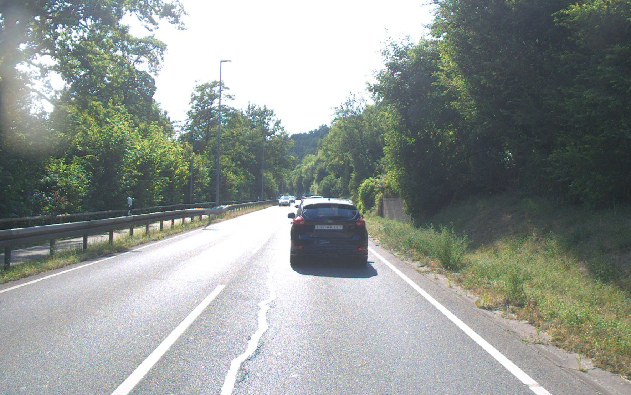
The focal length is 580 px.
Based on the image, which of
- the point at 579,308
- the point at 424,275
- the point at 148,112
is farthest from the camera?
the point at 148,112

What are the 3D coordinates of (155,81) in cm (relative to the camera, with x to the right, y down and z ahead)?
(-1438, -992, 5194)

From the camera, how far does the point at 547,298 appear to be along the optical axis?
794 centimetres

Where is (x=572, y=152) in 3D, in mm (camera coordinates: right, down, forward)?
(5639, -943, 12542)

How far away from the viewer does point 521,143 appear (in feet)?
53.5

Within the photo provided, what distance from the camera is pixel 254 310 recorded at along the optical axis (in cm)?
779

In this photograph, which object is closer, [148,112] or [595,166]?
[595,166]

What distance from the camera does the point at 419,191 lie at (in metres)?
24.7

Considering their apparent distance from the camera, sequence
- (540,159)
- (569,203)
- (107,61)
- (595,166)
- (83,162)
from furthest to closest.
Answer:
1. (107,61)
2. (83,162)
3. (569,203)
4. (540,159)
5. (595,166)

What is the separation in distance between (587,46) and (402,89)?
13.4 m

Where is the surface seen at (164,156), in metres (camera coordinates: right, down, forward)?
(-9.71, -2.51, 37.18)

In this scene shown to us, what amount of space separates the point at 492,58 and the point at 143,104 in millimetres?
43235

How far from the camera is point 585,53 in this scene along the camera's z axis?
1257 cm

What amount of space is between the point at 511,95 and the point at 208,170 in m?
41.5

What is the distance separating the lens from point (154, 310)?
7.65 metres

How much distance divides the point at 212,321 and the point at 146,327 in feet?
2.54

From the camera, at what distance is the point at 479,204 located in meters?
20.1

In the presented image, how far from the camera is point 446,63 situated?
17.8 meters

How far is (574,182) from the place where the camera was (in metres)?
13.1

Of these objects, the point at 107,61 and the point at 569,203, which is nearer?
the point at 569,203

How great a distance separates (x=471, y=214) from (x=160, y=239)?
417 inches

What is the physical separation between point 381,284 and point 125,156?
20.4 meters

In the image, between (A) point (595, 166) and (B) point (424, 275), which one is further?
(A) point (595, 166)
